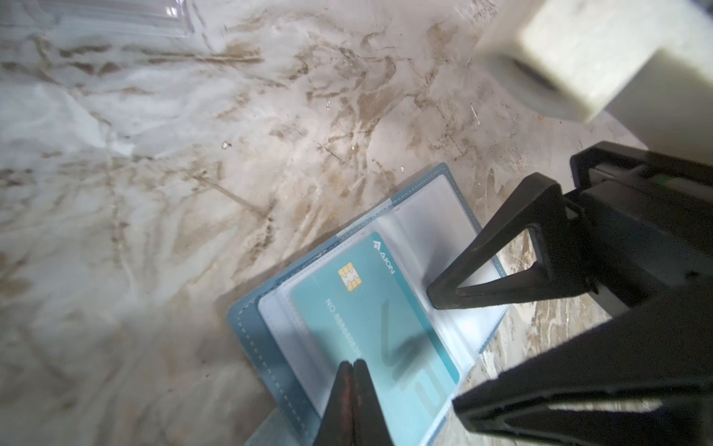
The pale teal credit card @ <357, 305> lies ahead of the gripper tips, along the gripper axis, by 2.8 centimeters.
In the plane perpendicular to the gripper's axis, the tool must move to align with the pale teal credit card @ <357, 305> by 0.3 centimeters to the right and 0.6 centimeters up.
